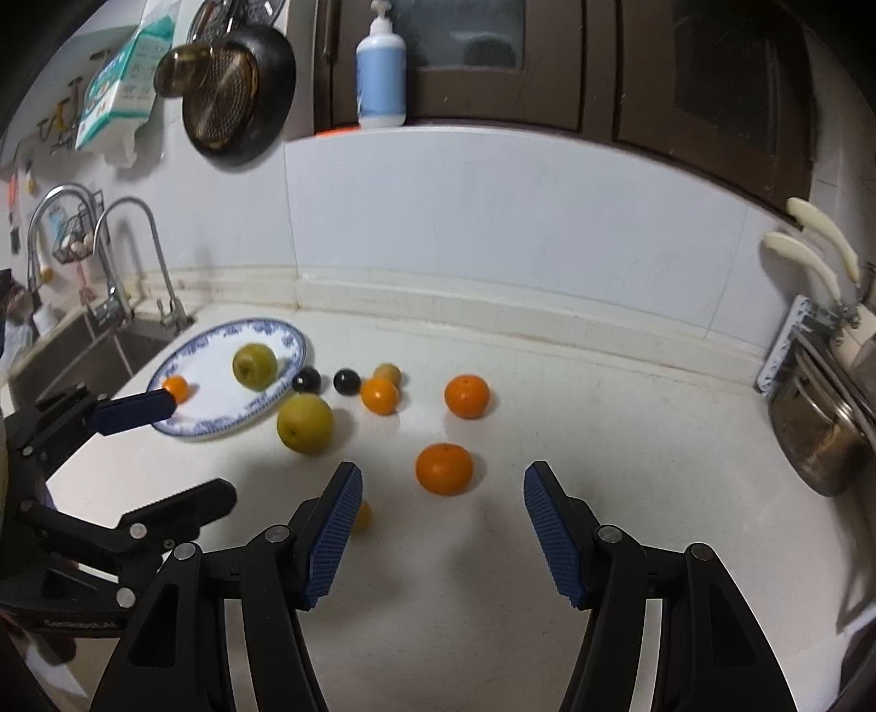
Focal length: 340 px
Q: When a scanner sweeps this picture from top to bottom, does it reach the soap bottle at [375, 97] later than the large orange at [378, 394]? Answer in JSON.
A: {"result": "no"}
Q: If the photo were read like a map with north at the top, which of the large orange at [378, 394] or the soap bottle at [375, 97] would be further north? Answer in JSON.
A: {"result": "the soap bottle"}
